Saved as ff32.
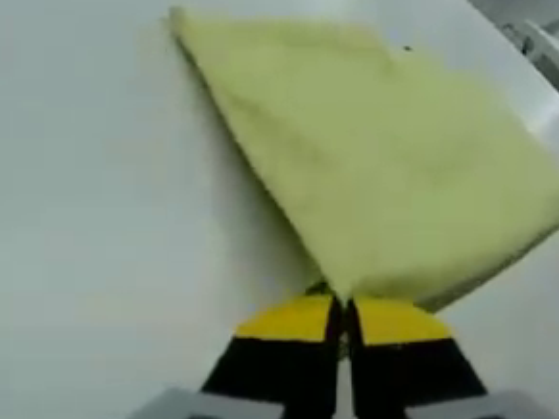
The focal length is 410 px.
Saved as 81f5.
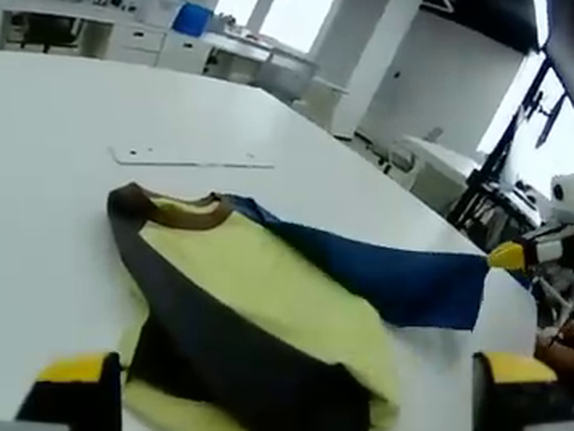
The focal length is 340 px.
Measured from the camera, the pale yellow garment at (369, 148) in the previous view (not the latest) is 21.4 cm away.
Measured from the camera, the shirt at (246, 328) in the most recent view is 22.6 cm away.
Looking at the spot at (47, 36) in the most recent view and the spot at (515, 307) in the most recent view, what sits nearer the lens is the spot at (515, 307) in the most recent view.
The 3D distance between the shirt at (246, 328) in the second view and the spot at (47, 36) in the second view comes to 327.8 cm.
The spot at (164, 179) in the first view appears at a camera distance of 16.0 cm.
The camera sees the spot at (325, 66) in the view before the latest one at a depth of 26.0 cm.
